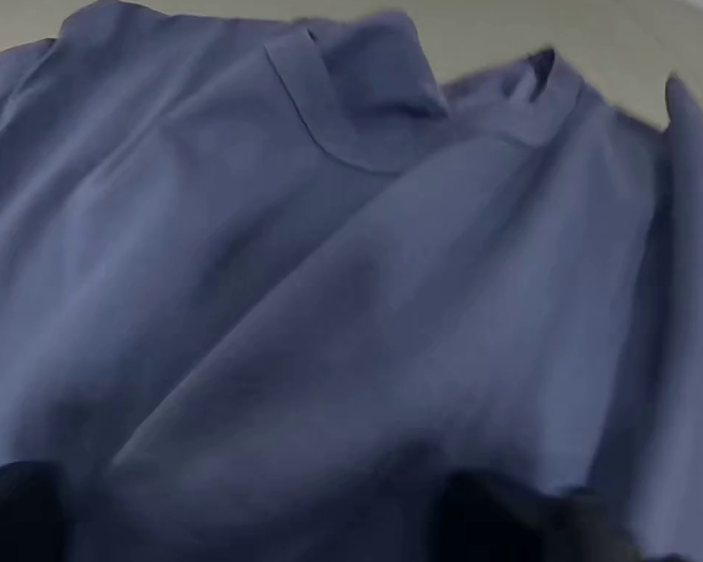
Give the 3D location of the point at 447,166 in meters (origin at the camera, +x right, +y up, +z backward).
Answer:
(0.036, 0.041, -0.148)

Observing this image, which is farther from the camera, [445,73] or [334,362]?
[445,73]

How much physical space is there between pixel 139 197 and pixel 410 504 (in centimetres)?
14.0

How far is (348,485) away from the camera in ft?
0.427

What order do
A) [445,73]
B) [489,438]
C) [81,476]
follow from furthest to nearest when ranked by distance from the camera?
[445,73], [489,438], [81,476]

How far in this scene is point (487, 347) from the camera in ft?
0.510

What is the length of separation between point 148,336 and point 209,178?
5.5 centimetres

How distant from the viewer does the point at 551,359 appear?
0.146m

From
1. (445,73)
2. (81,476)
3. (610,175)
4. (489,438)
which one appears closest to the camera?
(81,476)

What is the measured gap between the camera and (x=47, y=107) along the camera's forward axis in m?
0.133

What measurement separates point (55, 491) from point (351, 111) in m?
0.174

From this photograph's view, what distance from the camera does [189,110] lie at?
0.137 metres

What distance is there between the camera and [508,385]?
15.2 cm

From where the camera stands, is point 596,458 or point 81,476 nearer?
point 81,476

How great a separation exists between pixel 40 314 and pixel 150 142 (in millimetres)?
71

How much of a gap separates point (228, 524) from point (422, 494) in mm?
68

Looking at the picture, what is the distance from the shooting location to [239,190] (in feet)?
0.422

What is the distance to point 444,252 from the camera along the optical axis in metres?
0.167

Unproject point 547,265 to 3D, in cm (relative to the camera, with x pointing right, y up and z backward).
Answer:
(8.1, 0.6, -16.2)

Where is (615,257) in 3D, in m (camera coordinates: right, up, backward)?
(0.109, 0.010, -0.153)

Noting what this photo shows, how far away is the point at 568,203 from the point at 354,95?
94 millimetres

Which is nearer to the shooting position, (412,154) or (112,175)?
(112,175)

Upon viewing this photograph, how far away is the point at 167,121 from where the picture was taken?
0.440ft
